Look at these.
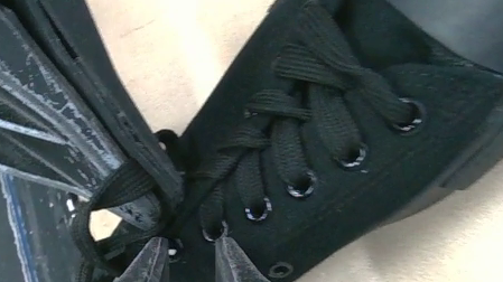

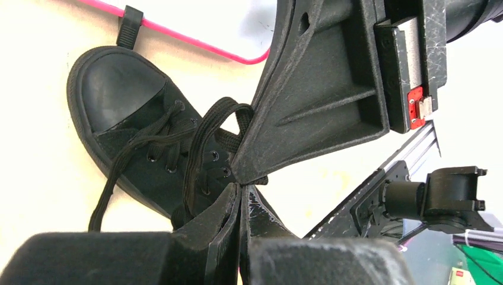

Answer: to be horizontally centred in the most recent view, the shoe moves right.
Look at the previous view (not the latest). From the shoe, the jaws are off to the left as seen in the photo.
